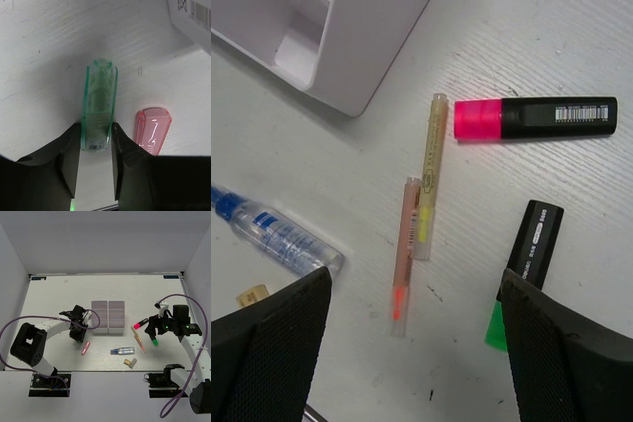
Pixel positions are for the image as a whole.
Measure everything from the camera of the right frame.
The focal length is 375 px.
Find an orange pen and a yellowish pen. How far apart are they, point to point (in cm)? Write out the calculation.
Orange pen: at (403, 258), depth ≈ 27.7 cm
Yellowish pen: at (429, 177), depth ≈ 26.8 cm
Gap across the image ≈ 6.1 cm
Depth gap = 27.7 − 26.8 = 0.9 cm
Distance = √(gap across the image² + depth gap²) = √(6.1² + 0.9²) = 6.2 cm
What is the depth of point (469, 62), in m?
0.265
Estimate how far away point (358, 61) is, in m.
0.240
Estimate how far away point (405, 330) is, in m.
0.287
